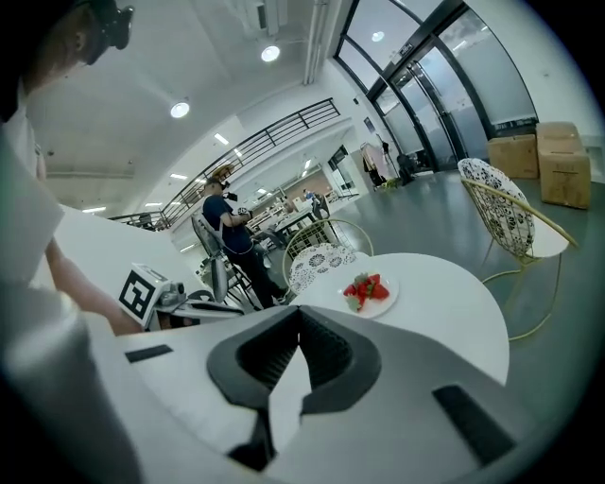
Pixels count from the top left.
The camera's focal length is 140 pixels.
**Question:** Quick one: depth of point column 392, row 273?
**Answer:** I'd say 31.4 cm.

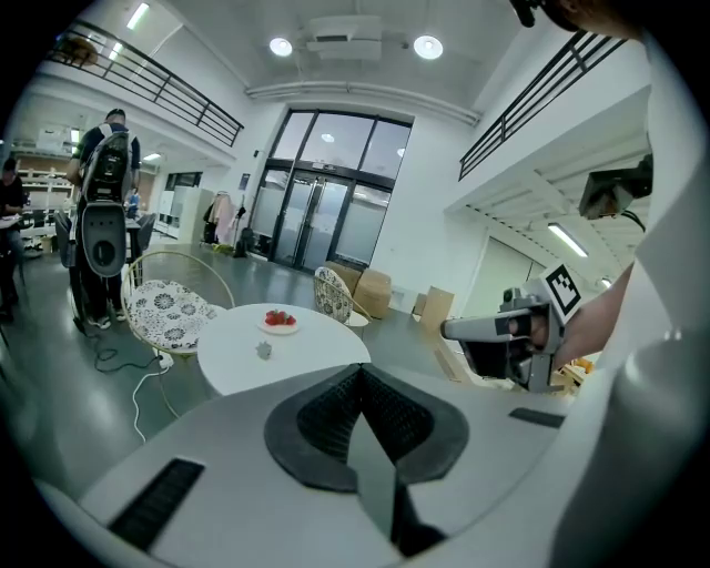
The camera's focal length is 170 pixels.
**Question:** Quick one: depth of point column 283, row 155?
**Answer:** I'd say 368.8 cm.

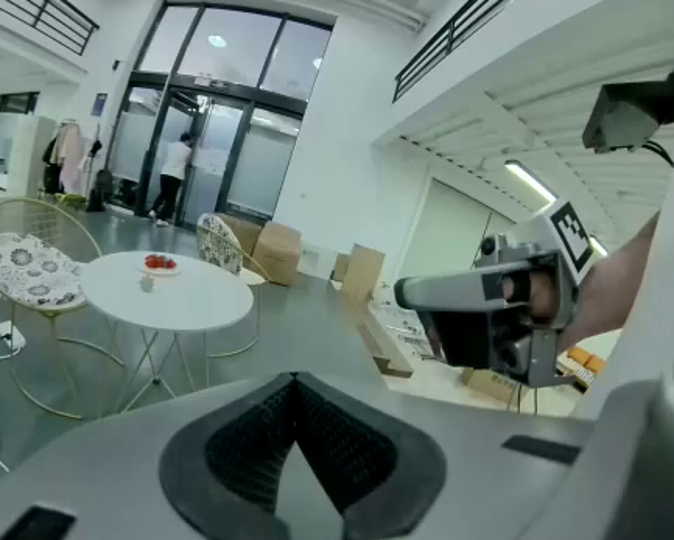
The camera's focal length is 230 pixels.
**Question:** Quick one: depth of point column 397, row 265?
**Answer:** I'd say 434.2 cm.

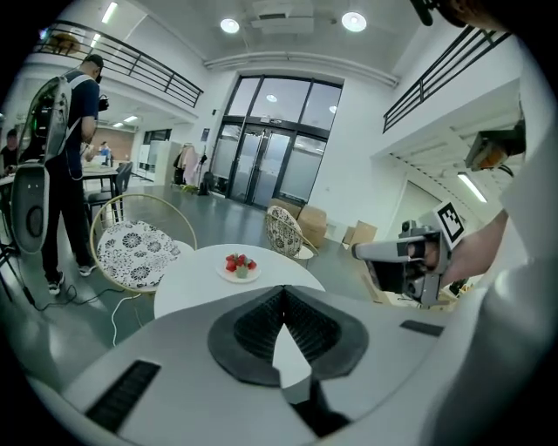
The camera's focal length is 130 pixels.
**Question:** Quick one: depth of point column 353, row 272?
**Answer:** I'd say 208.1 cm.

